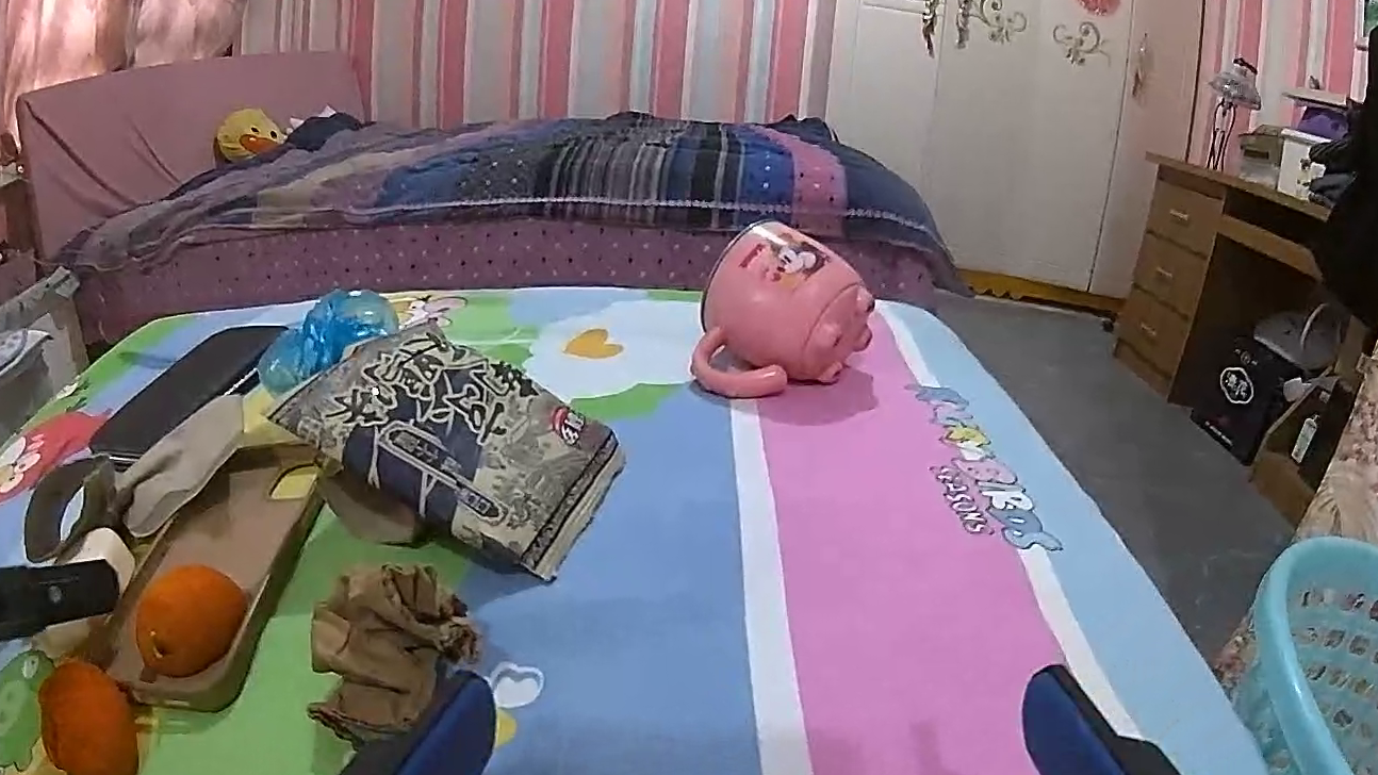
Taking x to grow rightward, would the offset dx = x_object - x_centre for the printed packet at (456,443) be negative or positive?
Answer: negative
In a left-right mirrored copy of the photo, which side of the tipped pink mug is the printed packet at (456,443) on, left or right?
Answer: right
